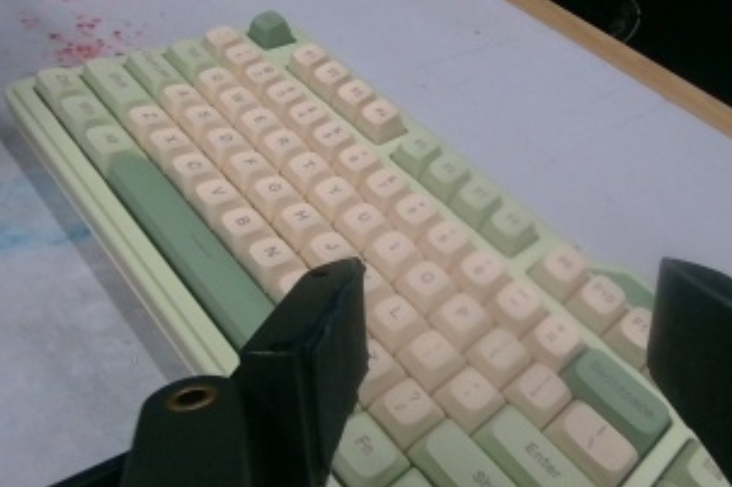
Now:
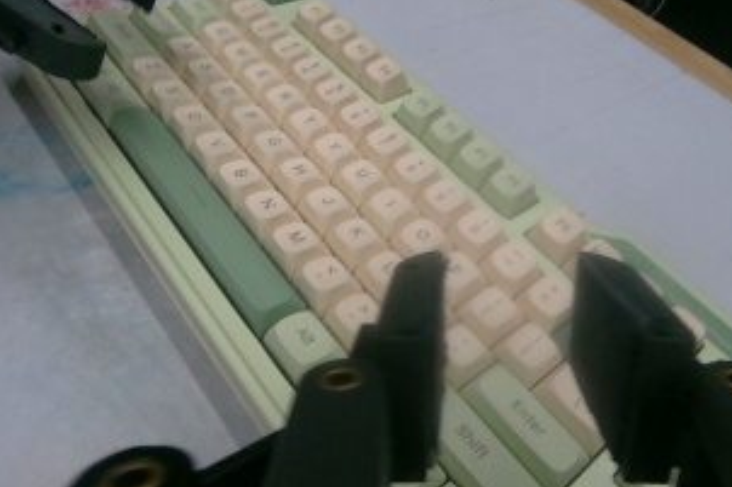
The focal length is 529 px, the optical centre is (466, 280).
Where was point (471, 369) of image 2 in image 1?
[483, 412]
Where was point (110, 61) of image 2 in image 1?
[106, 111]
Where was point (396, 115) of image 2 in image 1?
[393, 156]
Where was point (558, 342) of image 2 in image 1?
[567, 381]
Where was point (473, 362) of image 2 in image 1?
[485, 405]
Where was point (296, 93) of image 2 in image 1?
[294, 137]
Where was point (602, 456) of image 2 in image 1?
out of view
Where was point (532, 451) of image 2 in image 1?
out of view
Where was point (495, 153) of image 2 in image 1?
[494, 192]
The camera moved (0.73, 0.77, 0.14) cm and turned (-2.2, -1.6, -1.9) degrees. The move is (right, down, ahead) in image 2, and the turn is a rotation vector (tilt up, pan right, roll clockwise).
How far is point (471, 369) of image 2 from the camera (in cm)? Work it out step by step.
Match in image 1: (483, 412)
Lens distortion: small
With the camera's turn undone = (483, 412) rotated by (2.2, 1.6, 1.9) degrees = (494, 391)
Disparity in x = 494 - 471 = 23 px
Pixels from centre = 494 - 466 = 28 px
Depth = (focal length × move right - pixels from centre × move ahead) / disparity = (529 × 0.73 - 28 × 0.14) / 23 = (386.17 - 3.92) / 23 = 382.25 / 23 = 16.6 cm
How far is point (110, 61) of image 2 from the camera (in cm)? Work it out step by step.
Match in image 1: (106, 111)
Lens distortion: small
With the camera's turn undone = (106, 111) rotated by (2.2, 1.6, 1.9) degrees = (129, 80)
Disparity in x = 129 - 110 = 19 px
Pixels from centre = 129 - 466 = -337 px
Depth = (focal length × move right - pixels from centre × move ahead) / disparity = (529 × 0.73 - (-337) × 0.14) / 19 = (386.17 - (-47.18)) / 19 = 433.35 / 19 = 22.8 cm
